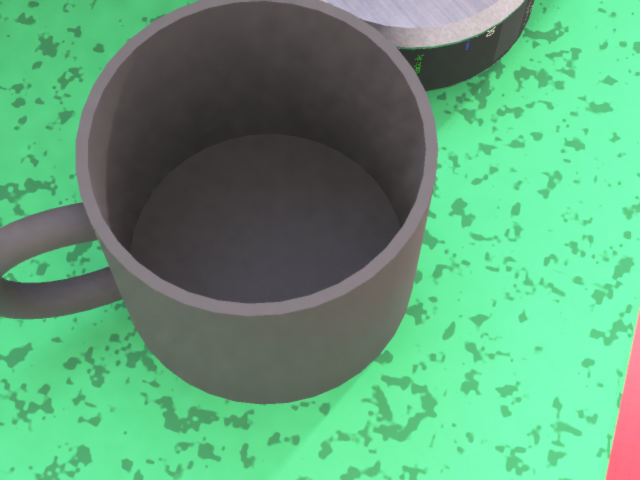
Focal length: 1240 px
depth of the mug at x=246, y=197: 372 mm
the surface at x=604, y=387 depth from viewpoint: 354 mm
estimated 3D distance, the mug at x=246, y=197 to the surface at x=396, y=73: 80 mm
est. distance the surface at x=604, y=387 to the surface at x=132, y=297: 138 mm
